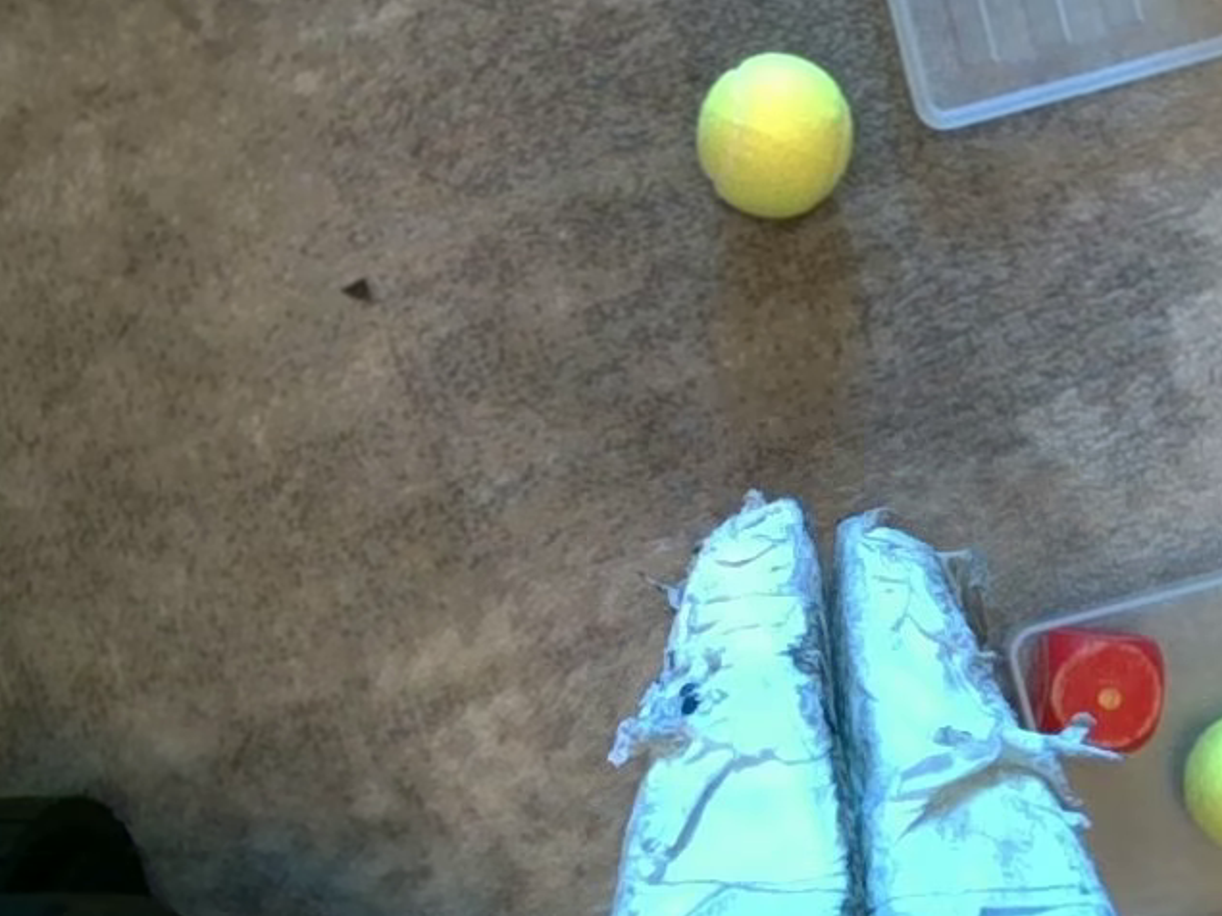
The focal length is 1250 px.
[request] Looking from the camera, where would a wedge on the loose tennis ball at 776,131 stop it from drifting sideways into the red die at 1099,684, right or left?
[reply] right
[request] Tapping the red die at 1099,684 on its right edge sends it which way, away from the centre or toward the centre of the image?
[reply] toward the centre
